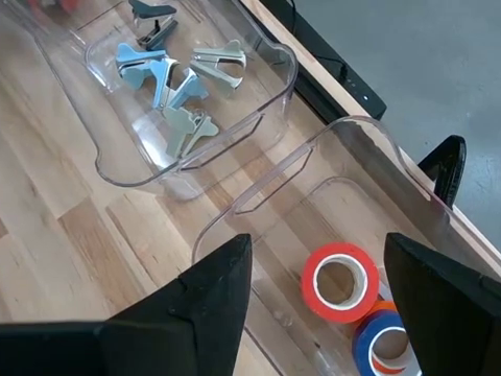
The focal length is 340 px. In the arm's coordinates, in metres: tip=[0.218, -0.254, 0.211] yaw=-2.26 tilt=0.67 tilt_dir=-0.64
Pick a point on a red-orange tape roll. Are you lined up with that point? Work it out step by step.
Red-orange tape roll: at (339, 281)
Going straight down, the gripper lands at: (311, 274)
Offset right in the image ≈ 0.028 m
Offset up in the image ≈ -0.003 m
Image right, in the arm's axes = (cos(yaw), sin(yaw)) = (cos(-2.26), sin(-2.26)) = (-0.636, -0.772)
Image up, in the arm's axes = (-sin(yaw), cos(yaw)) = (0.772, -0.636)
Move = offset right × image right + offset up × image up = 0.028 × (-0.636, -0.772) + (-0.003) × (0.772, -0.636) = (-0.020, -0.020) m
Target = tip + move = (0.218, -0.254) + (-0.020, -0.020) = (0.198, -0.274) m
Distance to move = √((-0.020)² + (-0.020)²) = 0.028 m
Lined up (within 0.02 m)? 0.028 ≥ 0.02, so no
